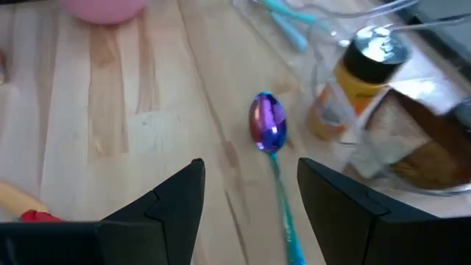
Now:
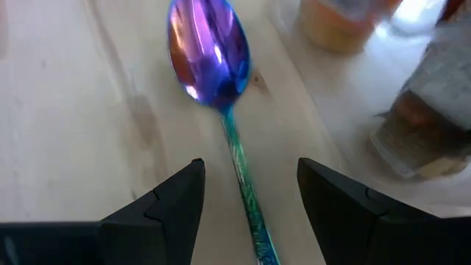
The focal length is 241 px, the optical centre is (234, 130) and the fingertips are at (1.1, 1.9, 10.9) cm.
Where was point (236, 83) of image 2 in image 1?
[279, 141]
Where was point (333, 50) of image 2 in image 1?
[323, 138]
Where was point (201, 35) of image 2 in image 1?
[268, 119]
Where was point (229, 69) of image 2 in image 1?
[277, 134]
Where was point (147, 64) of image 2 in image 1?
[231, 125]
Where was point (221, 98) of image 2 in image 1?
[271, 148]
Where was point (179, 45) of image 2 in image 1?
[257, 121]
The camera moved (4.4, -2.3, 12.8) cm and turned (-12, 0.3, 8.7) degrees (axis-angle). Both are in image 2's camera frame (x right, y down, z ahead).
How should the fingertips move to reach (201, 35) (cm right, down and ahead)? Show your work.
In image 1: (268, 119)
Lens distortion: small
With the camera's turn undone = (268, 119) rotated by (12, -0.3, -8.7) degrees = (262, 62)
Parallax in x = 262 - 201 = 61 px
Pixels from centre = 262 - 234 = 28 px
Depth = (focal length * move right - pixels from centre * move ahead) / parallax = (241 * 4.4 - 28 * 12.8) / 61 = (1060.4 - 358.4) / 61 = 702 / 61 = 11.5 cm
Right of the camera = (x - centre x) * depth / focal length = (201 - 234) * 11.5 / 241 = -1.6 cm
Down from the camera = (y - centre y) * depth / focal length = (35 - 130) * 11.5 / 241 = -4.5 cm
From the fingertips = (right, down, depth) - fingertips = (-1.6, -4.5, 11.5) - (1.1, 1.9, 10.9) = (-2.7, -6.4, 0.6) cm
Between the fingers? no
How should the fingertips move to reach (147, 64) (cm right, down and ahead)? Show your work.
In image 1: (231, 125)
Lens distortion: small
With the camera's turn undone = (231, 125) rotated by (12, -0.3, -8.7) degrees = (225, 74)
Parallax in x = 225 - 147 = 78 px
Pixels from centre = 225 - 234 = -9 px
Depth = (focal length * move right - pixels from centre * move ahead) / parallax = (241 * 4.4 - (-9) * 12.8) / 78 = (1060.4 - (-115.2)) / 78 = 1175.6 / 78 = 15.1 cm
Right of the camera = (x - centre x) * depth / focal length = (147 - 234) * 15.1 / 241 = -5.5 cm
Down from the camera = (y - centre y) * depth / focal length = (64 - 130) * 15.1 / 241 = -4.1 cm
From the fingertips = (right, down, depth) - fingertips = (-5.5, -4.1, 15.1) - (1.1, 1.9, 10.9) = (-6.6, -6.0, 4.2) cm
Between the fingers? no
